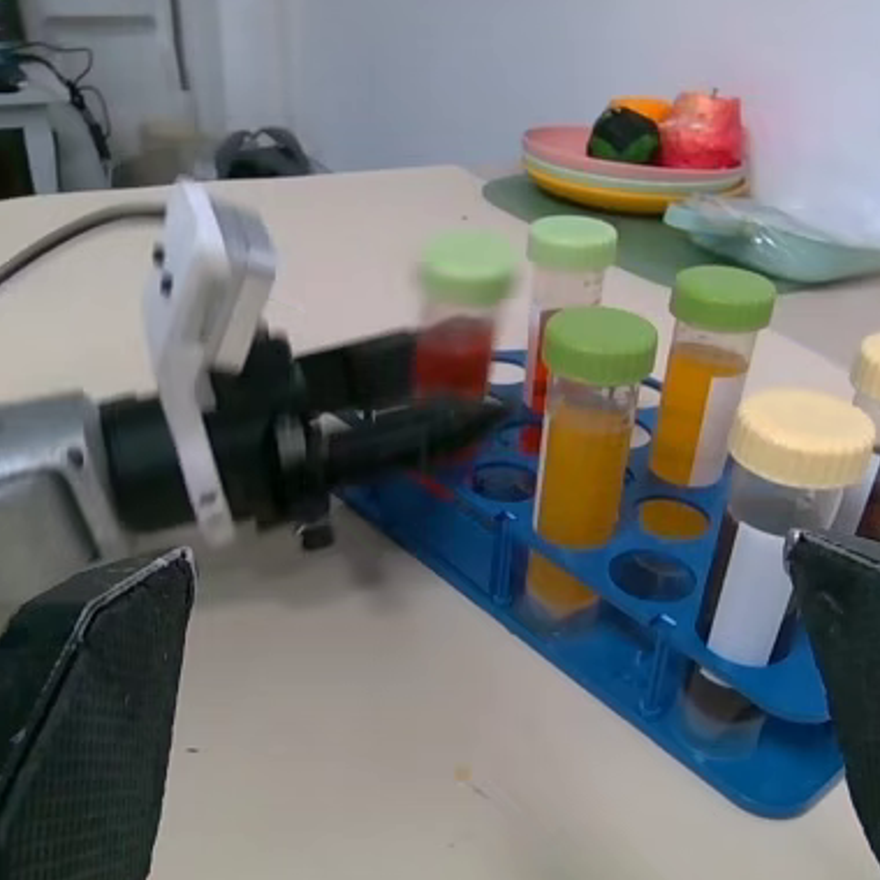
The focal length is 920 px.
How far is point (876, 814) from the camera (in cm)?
8.2
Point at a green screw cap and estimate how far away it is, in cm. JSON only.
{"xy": [598, 346], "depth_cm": 27.2}
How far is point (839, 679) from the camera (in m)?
0.090
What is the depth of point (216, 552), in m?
0.369
